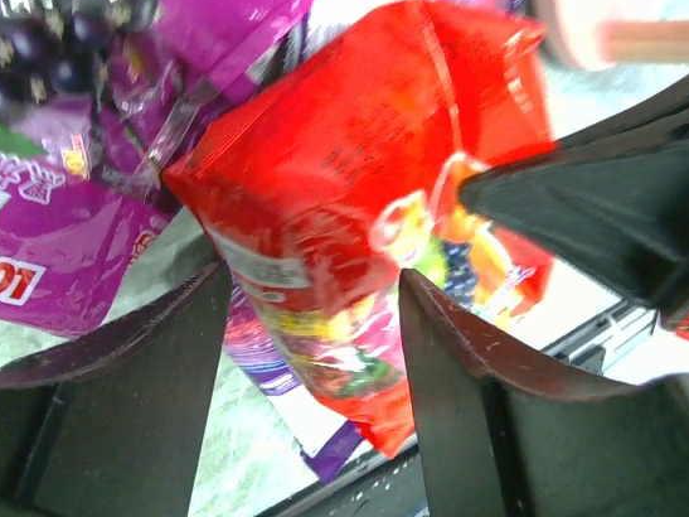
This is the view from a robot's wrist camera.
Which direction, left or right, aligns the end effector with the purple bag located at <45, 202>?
left
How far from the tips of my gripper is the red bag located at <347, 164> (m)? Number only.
0.035
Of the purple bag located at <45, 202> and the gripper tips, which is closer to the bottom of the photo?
the gripper tips
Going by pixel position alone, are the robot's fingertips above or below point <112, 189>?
below
